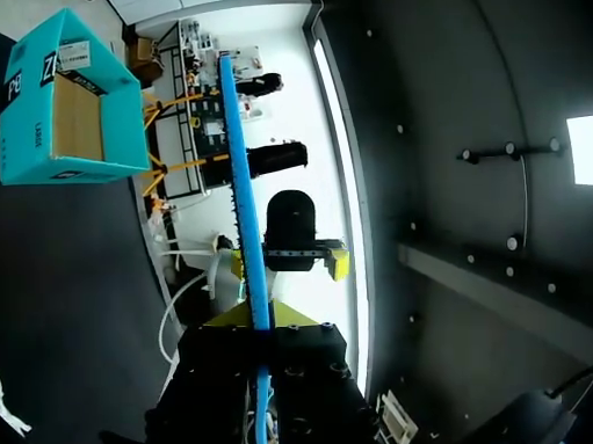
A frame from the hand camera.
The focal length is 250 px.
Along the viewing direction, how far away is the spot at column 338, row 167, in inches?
around 130.8 in
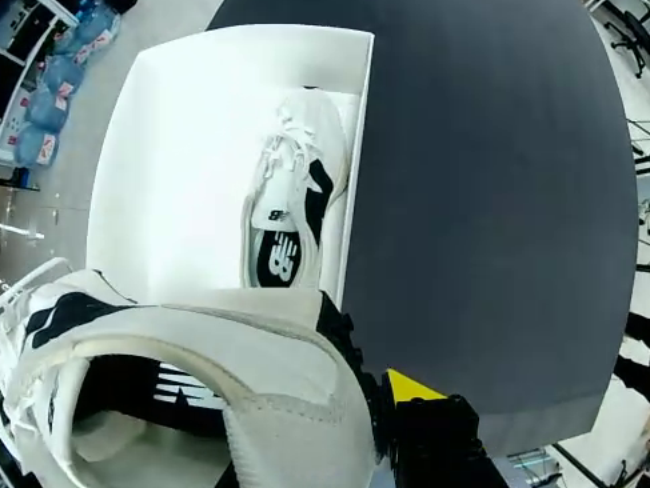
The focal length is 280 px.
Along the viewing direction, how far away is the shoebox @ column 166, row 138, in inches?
around 15.1 in
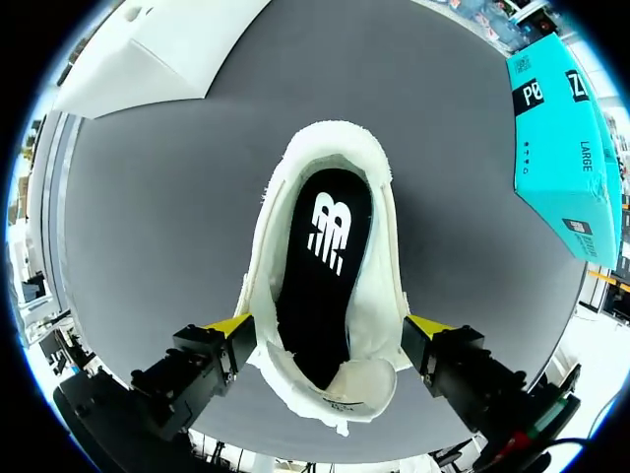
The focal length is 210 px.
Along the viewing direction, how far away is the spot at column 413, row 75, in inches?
around 6.6 in
